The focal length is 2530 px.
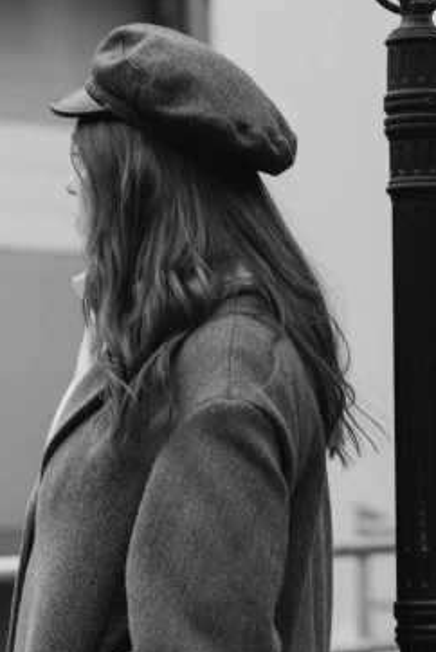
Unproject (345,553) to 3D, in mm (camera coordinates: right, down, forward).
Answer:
(248, 445, 4967)

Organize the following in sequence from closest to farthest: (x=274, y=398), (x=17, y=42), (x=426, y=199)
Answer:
(x=274, y=398), (x=426, y=199), (x=17, y=42)

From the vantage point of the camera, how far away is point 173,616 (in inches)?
98.3

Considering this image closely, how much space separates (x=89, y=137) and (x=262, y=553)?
0.49m

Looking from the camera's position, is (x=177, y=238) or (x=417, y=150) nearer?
(x=177, y=238)

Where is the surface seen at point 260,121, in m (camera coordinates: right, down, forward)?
(0.05, -0.22, 2.70)

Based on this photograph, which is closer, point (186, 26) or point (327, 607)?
point (327, 607)

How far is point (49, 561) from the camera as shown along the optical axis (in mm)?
2623

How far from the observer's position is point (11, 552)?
17.7 feet

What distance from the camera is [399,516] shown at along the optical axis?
10.7ft

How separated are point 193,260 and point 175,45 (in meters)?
0.25

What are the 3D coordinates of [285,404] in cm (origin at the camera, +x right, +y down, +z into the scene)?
(7, 8, 260)

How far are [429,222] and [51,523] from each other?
2.88ft

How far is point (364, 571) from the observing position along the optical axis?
582cm

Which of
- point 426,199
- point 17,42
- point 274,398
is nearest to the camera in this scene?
point 274,398

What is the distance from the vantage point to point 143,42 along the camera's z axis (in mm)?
2704

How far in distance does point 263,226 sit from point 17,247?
290 cm

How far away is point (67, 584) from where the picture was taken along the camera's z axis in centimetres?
259

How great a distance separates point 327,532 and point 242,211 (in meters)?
0.39

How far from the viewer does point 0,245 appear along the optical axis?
5.55 m

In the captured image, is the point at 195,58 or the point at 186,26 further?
the point at 186,26

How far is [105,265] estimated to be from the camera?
2.65m

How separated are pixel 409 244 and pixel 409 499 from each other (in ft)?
1.09
